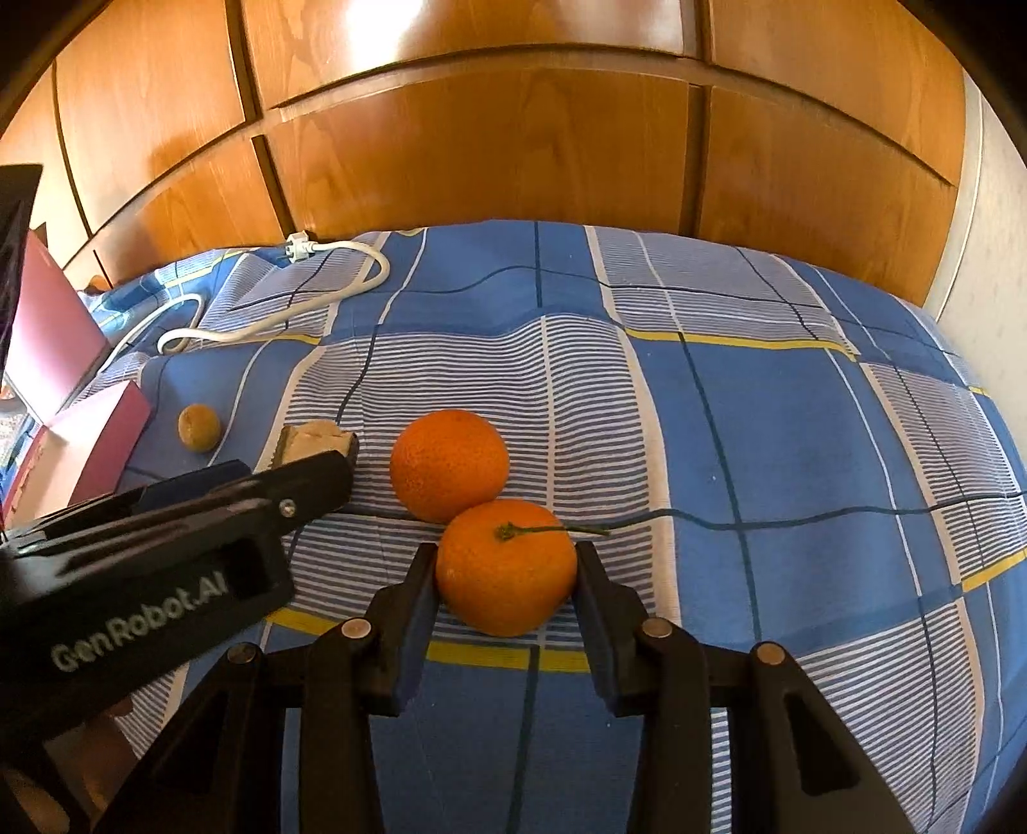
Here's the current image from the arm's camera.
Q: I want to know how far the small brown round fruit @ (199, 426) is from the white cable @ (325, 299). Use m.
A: 0.110
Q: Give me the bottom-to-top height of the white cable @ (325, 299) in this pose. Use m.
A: 0.028
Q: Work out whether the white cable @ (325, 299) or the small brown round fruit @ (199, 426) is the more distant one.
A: white cable
